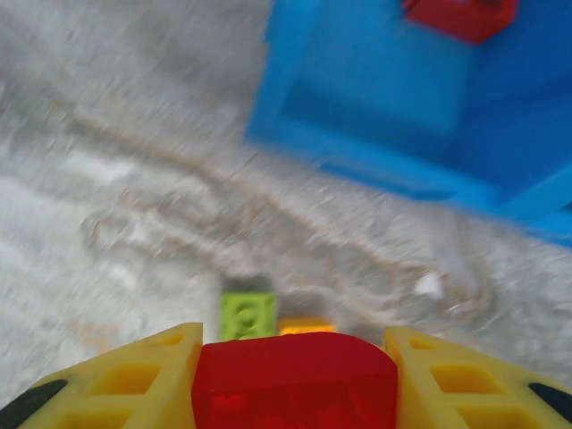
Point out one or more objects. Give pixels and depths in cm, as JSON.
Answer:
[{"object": "red brick", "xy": [295, 379], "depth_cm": 6.7}]

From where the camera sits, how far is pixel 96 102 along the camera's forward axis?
0.201 meters

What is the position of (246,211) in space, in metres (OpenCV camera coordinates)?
(-0.027, -0.002, 0.219)

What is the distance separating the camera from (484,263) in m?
0.254

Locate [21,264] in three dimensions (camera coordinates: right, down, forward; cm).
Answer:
(-15.1, 2.8, 19.5)

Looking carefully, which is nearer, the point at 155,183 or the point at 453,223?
the point at 155,183

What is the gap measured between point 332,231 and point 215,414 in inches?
6.77

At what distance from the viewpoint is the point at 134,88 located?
20.5 cm

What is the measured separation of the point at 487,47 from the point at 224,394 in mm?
266

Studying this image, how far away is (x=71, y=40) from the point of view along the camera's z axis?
19.7cm

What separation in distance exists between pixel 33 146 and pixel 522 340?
13.88 inches

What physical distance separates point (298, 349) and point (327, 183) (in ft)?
0.524

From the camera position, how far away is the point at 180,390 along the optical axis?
6.0cm

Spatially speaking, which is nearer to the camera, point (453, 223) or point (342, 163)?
point (342, 163)

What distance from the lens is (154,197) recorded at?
20.8cm

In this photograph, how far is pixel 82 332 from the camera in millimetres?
202

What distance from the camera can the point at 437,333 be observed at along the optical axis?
24.7cm

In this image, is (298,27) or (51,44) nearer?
(298,27)
